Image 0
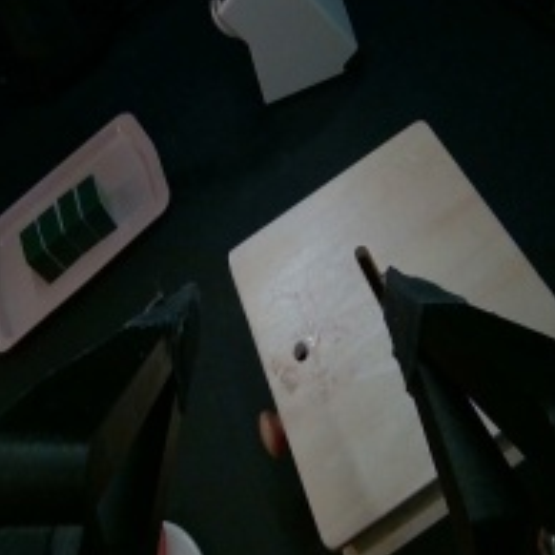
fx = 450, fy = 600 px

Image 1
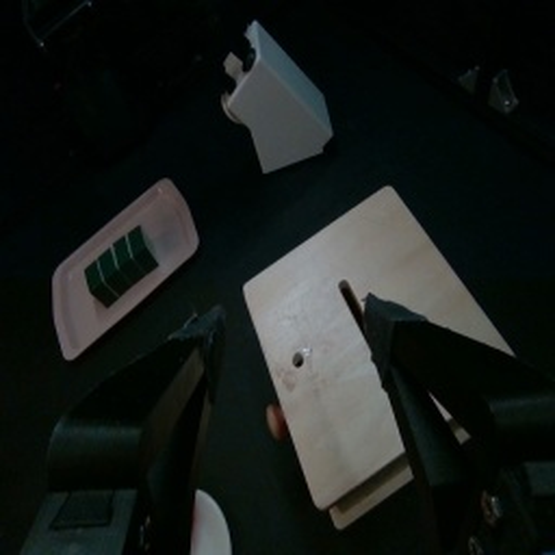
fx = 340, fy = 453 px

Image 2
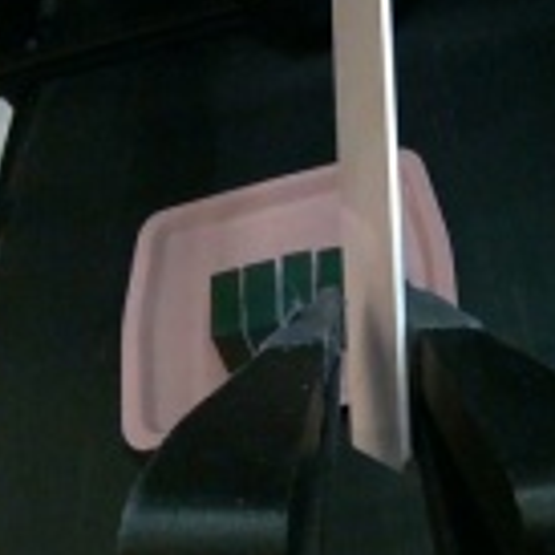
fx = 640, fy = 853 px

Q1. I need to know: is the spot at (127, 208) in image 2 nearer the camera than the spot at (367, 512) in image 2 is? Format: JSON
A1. {"result": false}

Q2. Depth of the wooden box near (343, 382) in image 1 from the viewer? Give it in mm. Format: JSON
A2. {"result_mm": 241}

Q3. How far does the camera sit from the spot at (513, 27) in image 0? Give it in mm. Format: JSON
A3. {"result_mm": 445}

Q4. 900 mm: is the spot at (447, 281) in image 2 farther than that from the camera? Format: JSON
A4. {"result": false}

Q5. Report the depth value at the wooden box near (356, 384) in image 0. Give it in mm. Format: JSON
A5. {"result_mm": 243}

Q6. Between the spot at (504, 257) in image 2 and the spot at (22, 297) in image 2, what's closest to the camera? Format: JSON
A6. {"result": "spot at (504, 257) in image 2"}

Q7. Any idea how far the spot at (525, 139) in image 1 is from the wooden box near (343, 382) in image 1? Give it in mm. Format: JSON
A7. {"result_mm": 349}

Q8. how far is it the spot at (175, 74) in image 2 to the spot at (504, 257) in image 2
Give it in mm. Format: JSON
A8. {"result_mm": 331}

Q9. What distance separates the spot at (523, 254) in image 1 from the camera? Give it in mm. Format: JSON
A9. {"result_mm": 345}

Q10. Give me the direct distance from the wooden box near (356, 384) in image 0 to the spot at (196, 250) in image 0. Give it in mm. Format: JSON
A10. {"result_mm": 239}

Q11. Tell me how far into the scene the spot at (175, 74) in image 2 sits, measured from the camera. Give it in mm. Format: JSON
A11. {"result_mm": 594}

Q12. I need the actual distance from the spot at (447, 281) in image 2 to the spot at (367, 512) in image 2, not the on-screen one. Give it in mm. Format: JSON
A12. {"result_mm": 123}

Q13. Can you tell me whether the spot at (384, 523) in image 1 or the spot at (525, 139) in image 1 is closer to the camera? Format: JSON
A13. {"result": "spot at (384, 523) in image 1"}

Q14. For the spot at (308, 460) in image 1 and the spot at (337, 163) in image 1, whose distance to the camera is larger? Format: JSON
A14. {"result": "spot at (337, 163) in image 1"}

